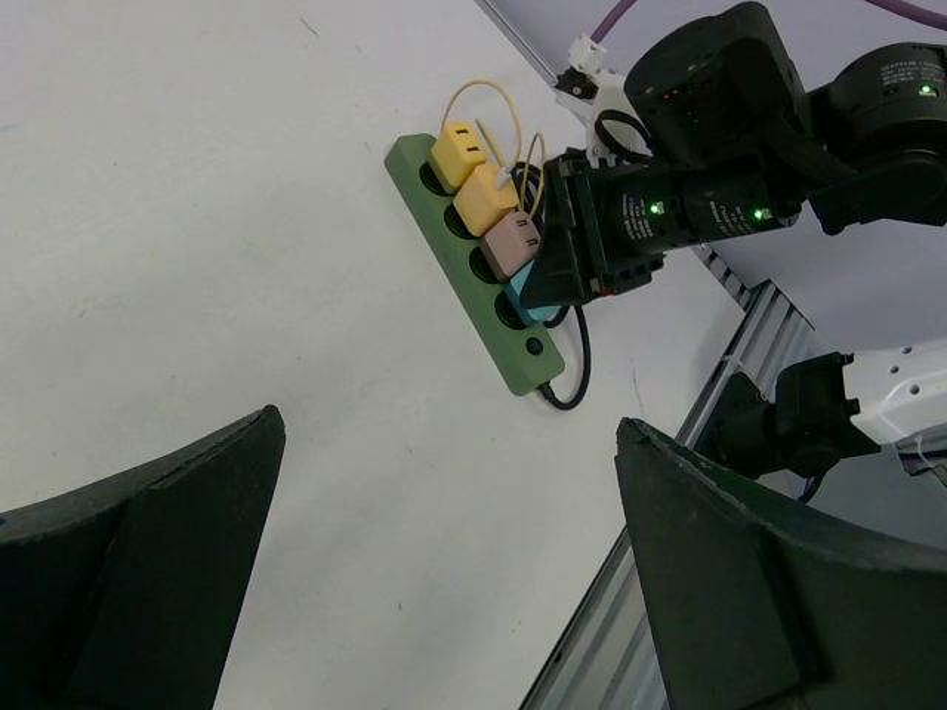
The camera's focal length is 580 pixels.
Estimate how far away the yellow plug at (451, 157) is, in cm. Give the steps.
Actual size ≈ 4.9 cm
Edge pixels: (435, 175), (475, 132)
Size in pixels = √((475 - 435)² + (175 - 132)²) = 59 px
Depth = focal length · actual size / size in pixels = 580 · 4.9 / 59 = 48.2 cm
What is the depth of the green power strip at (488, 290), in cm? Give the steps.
Actual size ≈ 24.6 cm
Edge pixels: (401, 138), (541, 383)
Size in pixels = √((541 - 401)² + (383 - 138)²) = 282 px
Depth = focal length · actual size / size in pixels = 580 · 24.6 / 282 = 50.6 cm
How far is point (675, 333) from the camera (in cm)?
63.7
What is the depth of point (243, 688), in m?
0.329
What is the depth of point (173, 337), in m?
0.384
